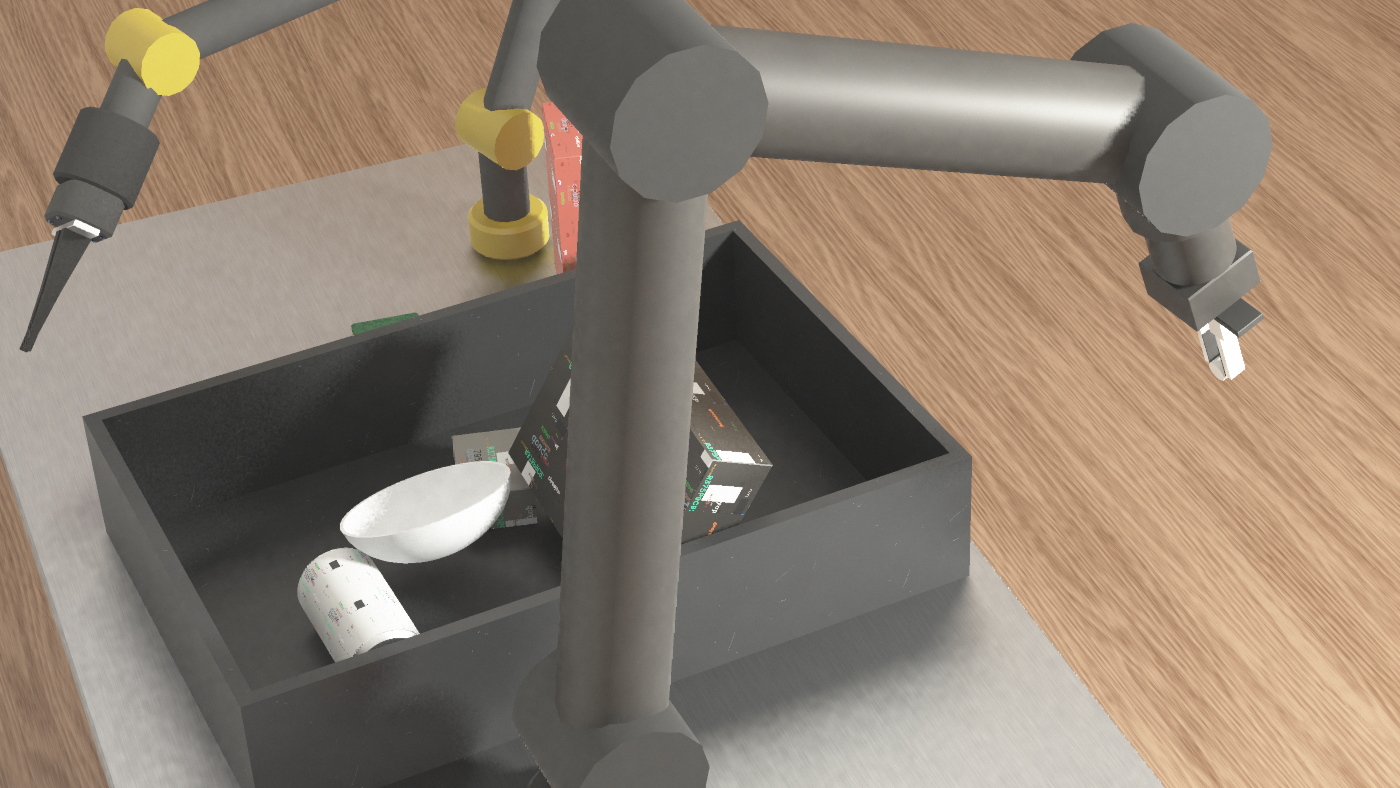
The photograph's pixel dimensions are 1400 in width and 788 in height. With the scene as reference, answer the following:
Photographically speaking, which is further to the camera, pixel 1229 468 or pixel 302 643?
pixel 1229 468

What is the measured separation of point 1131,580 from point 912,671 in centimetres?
110.7

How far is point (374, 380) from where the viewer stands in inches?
92.55

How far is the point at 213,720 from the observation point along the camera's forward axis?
2088 millimetres

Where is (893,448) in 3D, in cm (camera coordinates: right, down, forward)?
(15.8, 4.5, 226.3)

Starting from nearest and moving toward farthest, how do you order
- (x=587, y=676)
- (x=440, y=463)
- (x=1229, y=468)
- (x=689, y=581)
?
1. (x=587, y=676)
2. (x=689, y=581)
3. (x=440, y=463)
4. (x=1229, y=468)

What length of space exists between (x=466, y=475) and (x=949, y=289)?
154.6 centimetres

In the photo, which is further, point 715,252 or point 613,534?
point 715,252

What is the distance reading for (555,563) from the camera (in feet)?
7.42

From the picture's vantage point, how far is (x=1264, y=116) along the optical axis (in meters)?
1.81

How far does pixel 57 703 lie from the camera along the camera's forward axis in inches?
121.86

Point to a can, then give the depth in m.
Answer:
(351, 604), 2.126 m

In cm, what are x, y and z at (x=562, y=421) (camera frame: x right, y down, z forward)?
(-11.1, 2.2, 223.5)

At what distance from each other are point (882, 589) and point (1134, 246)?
1676 mm

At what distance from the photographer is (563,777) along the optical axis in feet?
6.25

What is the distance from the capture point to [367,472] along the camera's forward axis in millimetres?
2370

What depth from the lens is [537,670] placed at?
1958 millimetres

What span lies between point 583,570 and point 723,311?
68.6 cm
